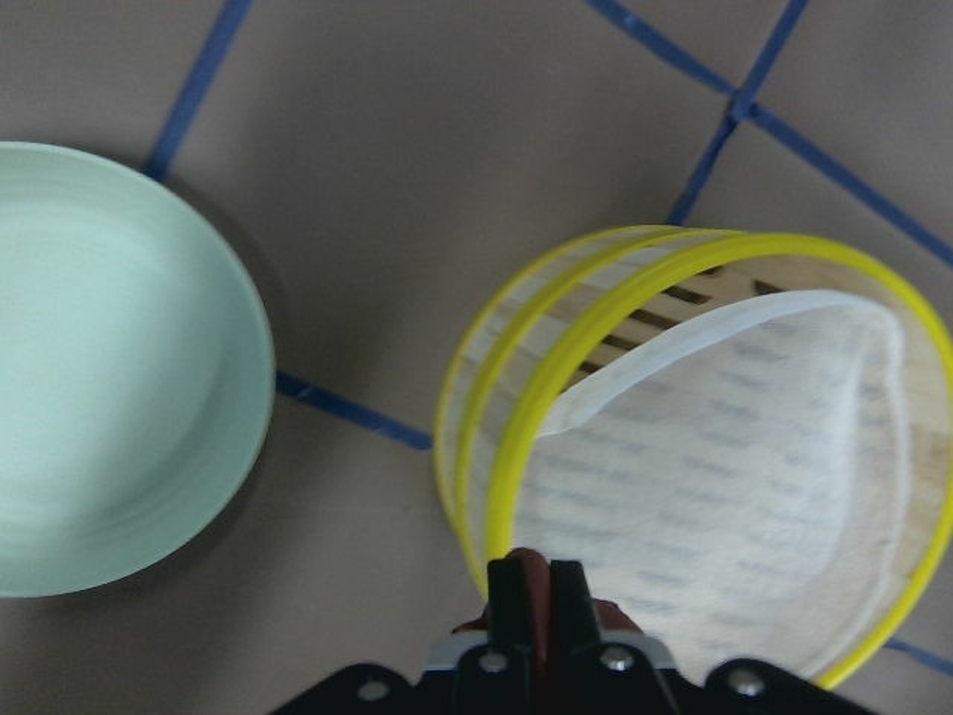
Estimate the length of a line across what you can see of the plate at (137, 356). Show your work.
Actual size ≈ 17.5 cm
Edge pixels: (136, 173), (136, 569)
Size in the image = 569 - 173 = 396 px
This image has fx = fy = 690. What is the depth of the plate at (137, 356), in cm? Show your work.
Depth = focal length · actual size / size in the image = 690 · 17.5 / 396 = 30.5 cm
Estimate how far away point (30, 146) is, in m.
0.267
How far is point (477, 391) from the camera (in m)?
0.265
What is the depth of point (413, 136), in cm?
33.8
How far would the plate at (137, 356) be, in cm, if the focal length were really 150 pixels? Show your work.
Depth = focal length · actual size / size in the image = 150 · 17.5 / 396 = 6.6 cm
